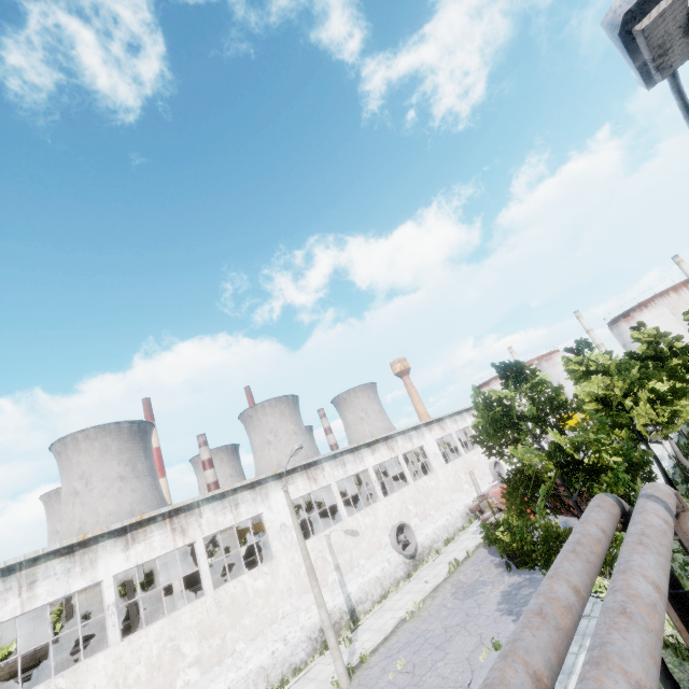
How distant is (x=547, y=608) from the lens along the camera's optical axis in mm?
4754

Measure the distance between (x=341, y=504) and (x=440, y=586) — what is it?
7876mm

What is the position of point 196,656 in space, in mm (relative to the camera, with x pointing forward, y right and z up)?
(16047, -6895, -14517)

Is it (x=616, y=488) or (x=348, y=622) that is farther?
(x=348, y=622)

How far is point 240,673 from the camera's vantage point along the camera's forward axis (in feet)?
54.7

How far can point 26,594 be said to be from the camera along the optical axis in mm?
13891

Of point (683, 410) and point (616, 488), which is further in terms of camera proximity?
point (683, 410)

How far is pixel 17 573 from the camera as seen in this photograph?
46.1ft

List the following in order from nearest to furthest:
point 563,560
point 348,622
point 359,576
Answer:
point 563,560
point 348,622
point 359,576

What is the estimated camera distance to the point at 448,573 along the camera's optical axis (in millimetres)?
22391

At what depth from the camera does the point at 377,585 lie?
23.3 meters

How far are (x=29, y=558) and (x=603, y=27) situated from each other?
2207 centimetres

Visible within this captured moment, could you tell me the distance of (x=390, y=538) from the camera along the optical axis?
84.5 ft

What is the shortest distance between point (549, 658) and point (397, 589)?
77.5 ft

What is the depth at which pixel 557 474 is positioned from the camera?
910 centimetres

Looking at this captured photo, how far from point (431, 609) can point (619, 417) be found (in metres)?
15.0

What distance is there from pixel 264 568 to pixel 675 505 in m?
19.4

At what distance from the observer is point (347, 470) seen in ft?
87.3

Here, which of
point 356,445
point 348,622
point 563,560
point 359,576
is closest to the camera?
point 563,560

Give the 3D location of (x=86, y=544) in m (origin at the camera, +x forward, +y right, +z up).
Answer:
(15.71, -11.76, -9.11)

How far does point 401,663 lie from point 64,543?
50.8ft

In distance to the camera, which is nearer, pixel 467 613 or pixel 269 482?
pixel 467 613

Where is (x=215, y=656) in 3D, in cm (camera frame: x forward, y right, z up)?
(1645, -614, -1488)
